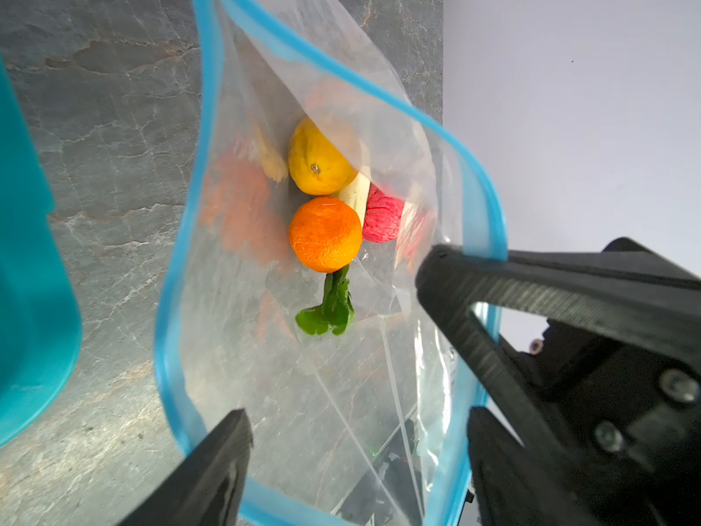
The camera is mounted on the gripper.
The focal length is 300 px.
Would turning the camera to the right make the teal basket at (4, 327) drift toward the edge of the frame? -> yes
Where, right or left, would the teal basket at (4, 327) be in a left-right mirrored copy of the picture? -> right
